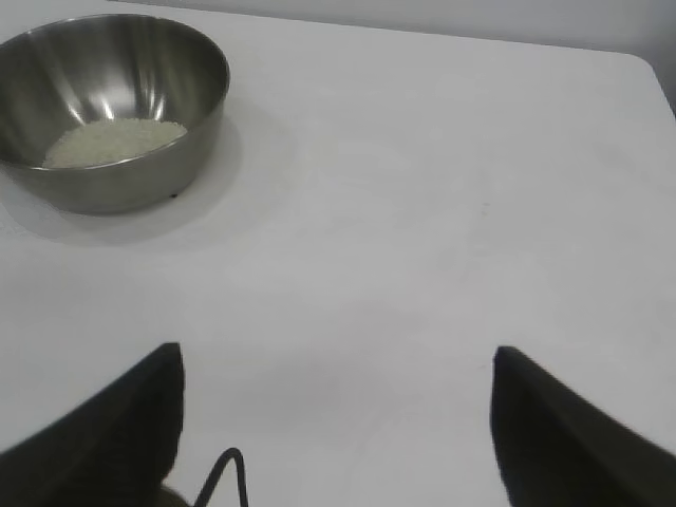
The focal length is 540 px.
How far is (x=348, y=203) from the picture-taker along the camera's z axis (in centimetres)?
43.4

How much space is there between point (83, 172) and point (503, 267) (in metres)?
0.292

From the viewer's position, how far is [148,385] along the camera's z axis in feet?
0.325

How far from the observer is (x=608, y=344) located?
0.360 m

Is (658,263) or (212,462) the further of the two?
(658,263)

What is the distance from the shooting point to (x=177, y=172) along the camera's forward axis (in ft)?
1.281

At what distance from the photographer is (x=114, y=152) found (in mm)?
452

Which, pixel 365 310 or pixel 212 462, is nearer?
pixel 212 462

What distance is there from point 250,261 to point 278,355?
0.260ft

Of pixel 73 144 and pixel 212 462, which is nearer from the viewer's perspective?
pixel 212 462

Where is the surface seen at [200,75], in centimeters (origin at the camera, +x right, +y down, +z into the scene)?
(-11.8, -13.8, 45.3)

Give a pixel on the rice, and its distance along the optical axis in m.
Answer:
(116,141), 0.461 m

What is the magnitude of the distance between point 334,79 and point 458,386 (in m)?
0.340

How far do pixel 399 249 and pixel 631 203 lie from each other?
0.666 ft

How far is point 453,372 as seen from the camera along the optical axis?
1.118 ft

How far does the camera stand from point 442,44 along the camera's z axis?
0.602 metres

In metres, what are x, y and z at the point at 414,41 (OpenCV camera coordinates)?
(0.081, -0.222, 0.604)

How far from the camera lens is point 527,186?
0.457 metres
